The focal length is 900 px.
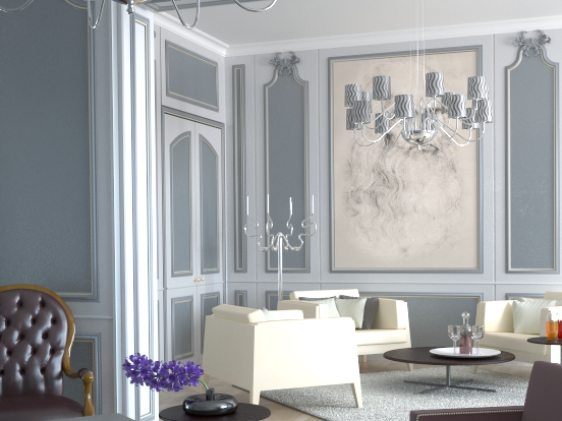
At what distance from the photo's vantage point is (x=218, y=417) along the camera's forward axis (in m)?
3.19

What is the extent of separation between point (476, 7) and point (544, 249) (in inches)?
76.8

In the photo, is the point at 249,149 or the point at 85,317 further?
the point at 249,149

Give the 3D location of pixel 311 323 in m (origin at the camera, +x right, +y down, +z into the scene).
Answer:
(0.18, 0.67, 5.29)

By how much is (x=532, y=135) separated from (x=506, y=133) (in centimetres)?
20

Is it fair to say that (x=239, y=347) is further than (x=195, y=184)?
No

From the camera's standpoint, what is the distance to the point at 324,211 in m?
7.77

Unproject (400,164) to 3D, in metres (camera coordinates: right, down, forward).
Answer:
(1.00, -0.38, 7.56)

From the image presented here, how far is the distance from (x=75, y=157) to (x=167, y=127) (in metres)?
2.66

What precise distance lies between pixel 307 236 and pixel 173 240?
1313mm

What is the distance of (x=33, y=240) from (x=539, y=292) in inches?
168

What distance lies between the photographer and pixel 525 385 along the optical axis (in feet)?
20.1

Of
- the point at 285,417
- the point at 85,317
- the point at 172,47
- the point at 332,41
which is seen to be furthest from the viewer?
the point at 332,41

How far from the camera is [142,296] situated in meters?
4.44

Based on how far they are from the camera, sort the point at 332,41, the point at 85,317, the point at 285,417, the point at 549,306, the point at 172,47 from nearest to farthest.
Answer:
1. the point at 85,317
2. the point at 285,417
3. the point at 549,306
4. the point at 172,47
5. the point at 332,41

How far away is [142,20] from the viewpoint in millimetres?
4495

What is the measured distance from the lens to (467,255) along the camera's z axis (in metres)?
7.35

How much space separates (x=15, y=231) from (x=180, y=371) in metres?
1.61

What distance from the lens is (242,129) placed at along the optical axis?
26.3 feet

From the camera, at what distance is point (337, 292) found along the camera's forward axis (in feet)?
23.8

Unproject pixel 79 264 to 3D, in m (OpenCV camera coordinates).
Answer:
(-0.98, 0.27, 4.37)

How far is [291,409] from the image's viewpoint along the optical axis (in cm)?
541

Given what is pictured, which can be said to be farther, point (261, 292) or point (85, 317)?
point (261, 292)
